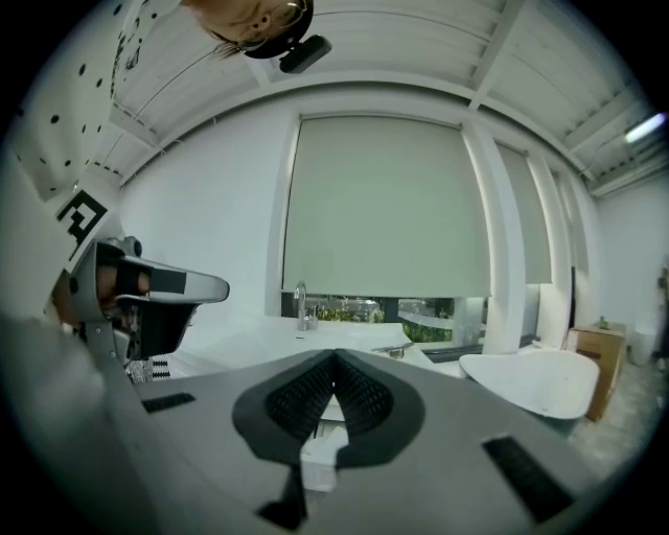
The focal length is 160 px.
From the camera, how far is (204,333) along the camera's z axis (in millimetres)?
563

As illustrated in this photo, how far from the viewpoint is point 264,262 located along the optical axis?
867mm

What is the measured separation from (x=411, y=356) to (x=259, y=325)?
2.493 feet

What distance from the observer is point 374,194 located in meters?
1.01

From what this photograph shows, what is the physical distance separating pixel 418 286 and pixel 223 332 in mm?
1134

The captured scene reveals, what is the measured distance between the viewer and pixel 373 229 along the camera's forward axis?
998 mm

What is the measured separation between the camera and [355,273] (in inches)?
39.28

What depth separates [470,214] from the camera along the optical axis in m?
0.92

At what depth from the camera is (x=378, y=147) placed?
3.344ft

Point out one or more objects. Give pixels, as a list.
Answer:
- window blind (387,204)

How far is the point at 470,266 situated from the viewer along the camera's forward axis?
0.91 metres

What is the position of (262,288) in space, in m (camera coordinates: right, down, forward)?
(-0.419, 0.096, 0.860)

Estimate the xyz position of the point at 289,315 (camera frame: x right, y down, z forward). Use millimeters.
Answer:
(-343, 316, 1120)

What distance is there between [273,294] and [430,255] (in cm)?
105.2

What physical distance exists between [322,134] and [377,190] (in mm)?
724

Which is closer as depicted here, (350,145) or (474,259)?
(474,259)

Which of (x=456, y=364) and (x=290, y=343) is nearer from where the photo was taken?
(x=290, y=343)
